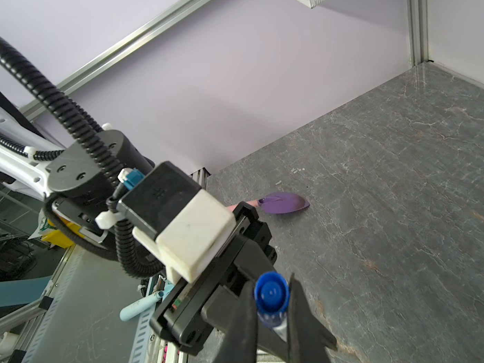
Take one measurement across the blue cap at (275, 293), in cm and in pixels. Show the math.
True size: about 1.2 cm
Opposite edges: (254, 297), (288, 291)
Size in the image = sqrt((288 - 254)^2 + (297 - 291)^2) = 35 px
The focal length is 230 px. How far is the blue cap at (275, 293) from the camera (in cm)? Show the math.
Distance from the camera = focal length * true size / size in the image = 230 * 1.2 / 35 = 7.9 cm
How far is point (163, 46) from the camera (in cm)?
55.7
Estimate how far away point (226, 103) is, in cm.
65.3
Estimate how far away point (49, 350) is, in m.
0.552
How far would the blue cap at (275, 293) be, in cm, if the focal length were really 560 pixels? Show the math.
Distance from the camera = focal length * true size / size in the image = 560 * 1.2 / 35 = 19.2 cm
